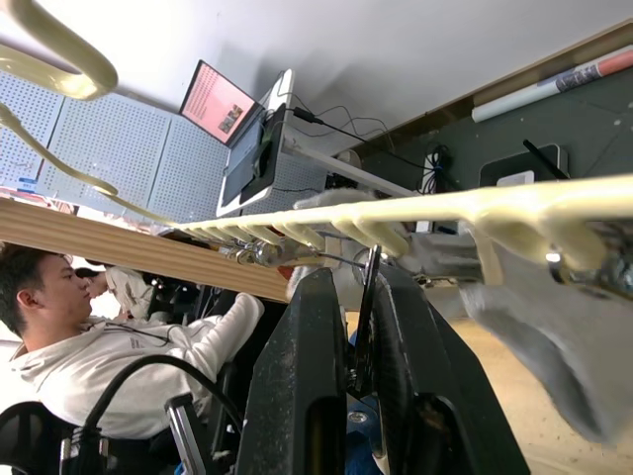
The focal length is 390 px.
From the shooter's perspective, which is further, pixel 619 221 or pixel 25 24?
pixel 25 24

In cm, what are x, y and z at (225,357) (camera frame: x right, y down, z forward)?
(-25.2, 33.8, 105.1)

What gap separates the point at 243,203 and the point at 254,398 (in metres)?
1.188

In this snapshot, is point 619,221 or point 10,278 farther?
point 10,278

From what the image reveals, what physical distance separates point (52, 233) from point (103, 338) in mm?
656

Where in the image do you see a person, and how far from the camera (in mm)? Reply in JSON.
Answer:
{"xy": [108, 336], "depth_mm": 974}

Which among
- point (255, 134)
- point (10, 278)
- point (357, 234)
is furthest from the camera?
point (255, 134)

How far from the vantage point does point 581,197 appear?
57 millimetres

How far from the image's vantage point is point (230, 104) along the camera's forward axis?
50.19 inches

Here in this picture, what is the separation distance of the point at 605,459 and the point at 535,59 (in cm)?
114.0

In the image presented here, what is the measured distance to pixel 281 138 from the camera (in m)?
1.058

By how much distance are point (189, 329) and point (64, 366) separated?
35.8cm

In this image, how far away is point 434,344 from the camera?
0.066 m

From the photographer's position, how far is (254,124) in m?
1.264

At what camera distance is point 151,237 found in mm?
482

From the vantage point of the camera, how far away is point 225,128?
55.02 inches

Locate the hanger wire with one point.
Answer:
(396, 214)

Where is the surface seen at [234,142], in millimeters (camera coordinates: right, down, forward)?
(-315, -353, 1474)

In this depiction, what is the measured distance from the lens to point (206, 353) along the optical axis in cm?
102.6
